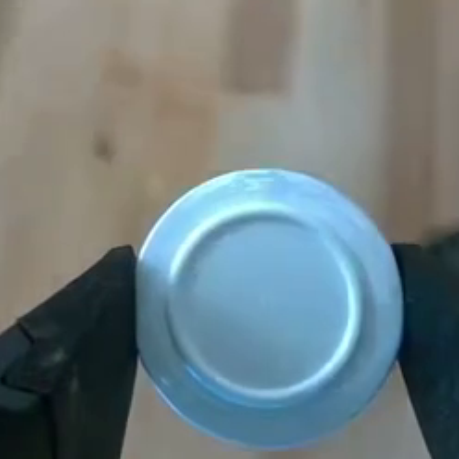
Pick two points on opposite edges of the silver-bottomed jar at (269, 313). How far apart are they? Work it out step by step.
Real size ≈ 4.5 cm
Opposite edges: (269, 169), (269, 448)
Size in the image = 448 − 169 = 279 px
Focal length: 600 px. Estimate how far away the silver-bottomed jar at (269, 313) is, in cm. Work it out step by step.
Depth = focal length × real size / size in the image = 600 × 4.5 / 279 = 9.7 cm
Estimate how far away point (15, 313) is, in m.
0.360
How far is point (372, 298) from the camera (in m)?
0.097
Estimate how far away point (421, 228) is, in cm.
33.4
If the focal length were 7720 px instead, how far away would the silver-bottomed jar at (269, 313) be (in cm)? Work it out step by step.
Depth = focal length × real size / size in the image = 7720 × 4.5 / 279 = 124.5 cm
